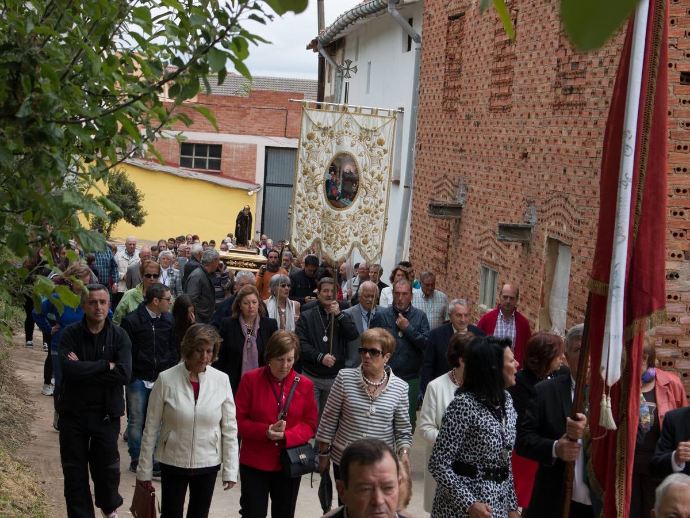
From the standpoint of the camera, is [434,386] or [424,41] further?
[424,41]

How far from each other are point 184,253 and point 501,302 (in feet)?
30.9

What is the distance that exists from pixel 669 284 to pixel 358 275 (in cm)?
682

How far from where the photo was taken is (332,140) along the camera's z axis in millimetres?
12690

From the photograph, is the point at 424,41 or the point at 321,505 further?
the point at 424,41

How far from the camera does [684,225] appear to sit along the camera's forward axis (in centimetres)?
856

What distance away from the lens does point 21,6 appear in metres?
4.71

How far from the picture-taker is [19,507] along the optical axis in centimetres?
791

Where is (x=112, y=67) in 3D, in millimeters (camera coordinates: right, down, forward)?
(-1071, -882, 4426)

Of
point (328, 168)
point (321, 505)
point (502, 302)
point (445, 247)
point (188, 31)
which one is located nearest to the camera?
point (188, 31)

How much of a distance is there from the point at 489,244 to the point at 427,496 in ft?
23.1

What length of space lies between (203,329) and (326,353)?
2.75 meters

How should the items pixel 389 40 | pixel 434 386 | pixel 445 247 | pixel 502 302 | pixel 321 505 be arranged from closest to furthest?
pixel 434 386, pixel 321 505, pixel 502 302, pixel 445 247, pixel 389 40

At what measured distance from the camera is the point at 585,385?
17.5 ft

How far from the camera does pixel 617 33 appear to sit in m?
1.33

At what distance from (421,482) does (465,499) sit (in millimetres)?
4742

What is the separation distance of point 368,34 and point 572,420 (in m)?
20.9

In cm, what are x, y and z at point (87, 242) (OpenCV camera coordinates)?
(-109, -7, 407)

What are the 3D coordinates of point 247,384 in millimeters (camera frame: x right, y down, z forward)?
(-705, 909, 6926)

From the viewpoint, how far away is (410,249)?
18721 mm

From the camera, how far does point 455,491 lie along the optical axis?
526cm

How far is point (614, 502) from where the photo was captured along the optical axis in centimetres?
528

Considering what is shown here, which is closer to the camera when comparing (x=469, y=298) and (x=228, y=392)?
(x=228, y=392)
